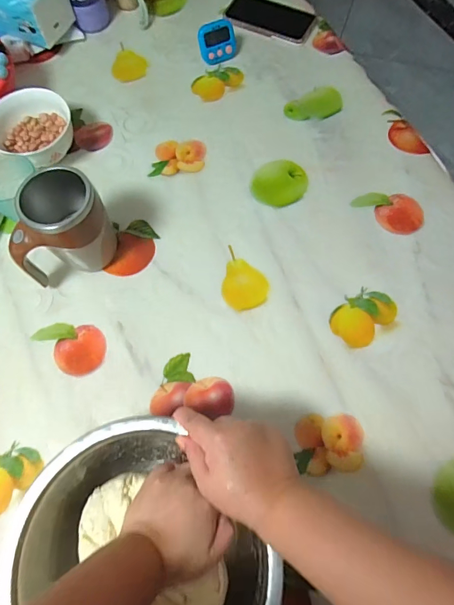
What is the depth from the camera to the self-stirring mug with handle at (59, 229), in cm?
51.8
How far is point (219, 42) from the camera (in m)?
0.687
